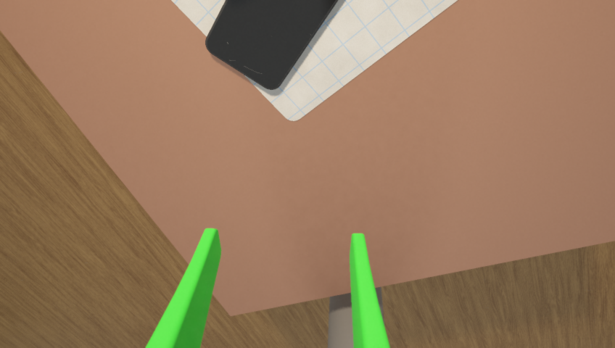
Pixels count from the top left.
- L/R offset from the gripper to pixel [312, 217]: right: 5 mm
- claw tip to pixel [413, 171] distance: 297 mm
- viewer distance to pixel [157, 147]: 423 mm
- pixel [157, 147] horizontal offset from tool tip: left: 157 mm
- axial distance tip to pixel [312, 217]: 240 mm
